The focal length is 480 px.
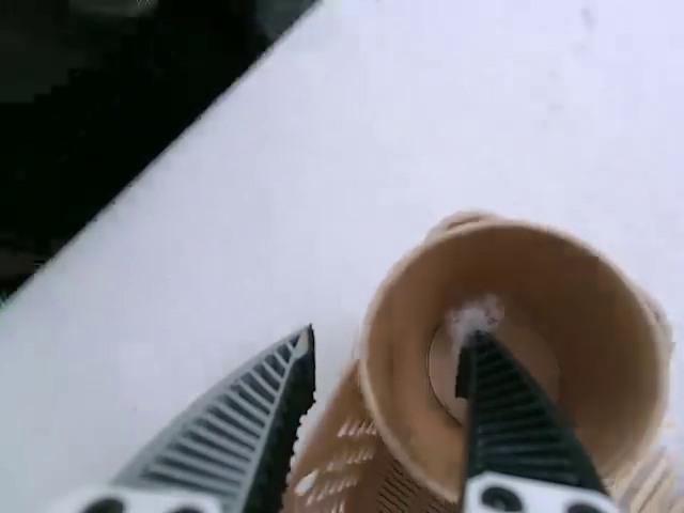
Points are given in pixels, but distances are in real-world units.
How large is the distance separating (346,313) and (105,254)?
0.583ft

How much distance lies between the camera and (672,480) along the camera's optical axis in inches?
9.72

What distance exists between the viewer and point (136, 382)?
318mm

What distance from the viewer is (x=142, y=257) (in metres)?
0.334

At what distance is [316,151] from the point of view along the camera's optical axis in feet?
1.057

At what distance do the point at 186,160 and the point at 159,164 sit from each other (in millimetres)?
21

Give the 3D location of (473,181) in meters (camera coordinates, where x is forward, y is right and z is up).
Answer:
(0.298, 0.082, 0.047)

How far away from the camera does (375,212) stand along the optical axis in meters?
0.307

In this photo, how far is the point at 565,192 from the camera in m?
0.286

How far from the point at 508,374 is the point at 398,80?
253 millimetres

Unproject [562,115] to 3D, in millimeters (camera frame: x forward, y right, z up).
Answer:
(294, 134, 86)

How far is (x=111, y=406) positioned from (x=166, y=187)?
0.151 metres

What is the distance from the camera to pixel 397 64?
0.321 m

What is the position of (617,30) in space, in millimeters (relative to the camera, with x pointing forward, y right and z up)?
(296, 169, 139)

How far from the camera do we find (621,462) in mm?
131

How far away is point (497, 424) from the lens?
9.4 cm

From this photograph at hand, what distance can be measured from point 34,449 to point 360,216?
0.267 m

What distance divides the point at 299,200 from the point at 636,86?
0.215 m
